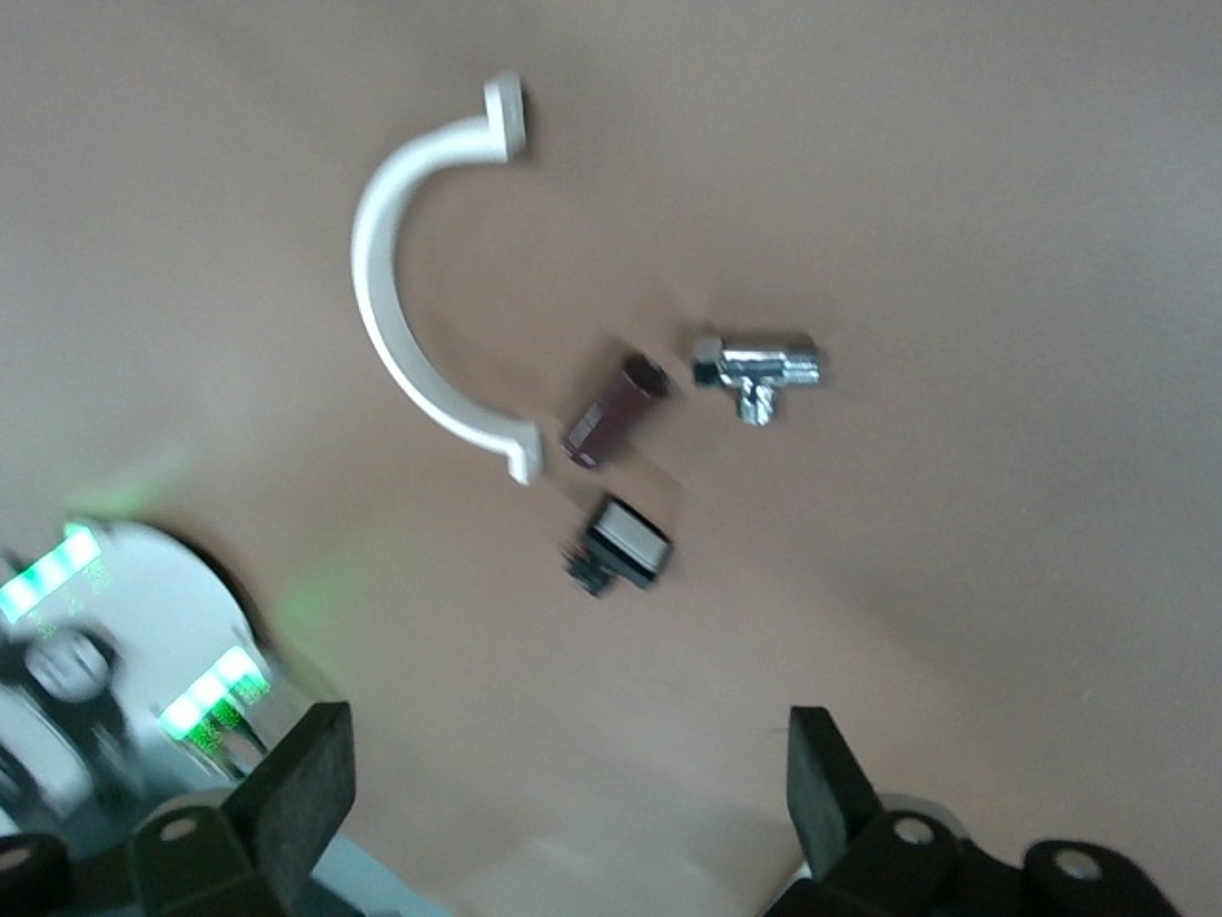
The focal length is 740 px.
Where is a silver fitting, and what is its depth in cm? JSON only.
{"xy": [749, 367], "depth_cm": 34.4}
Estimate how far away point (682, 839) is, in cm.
57.8
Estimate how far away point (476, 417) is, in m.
0.412
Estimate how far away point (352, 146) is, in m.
0.364
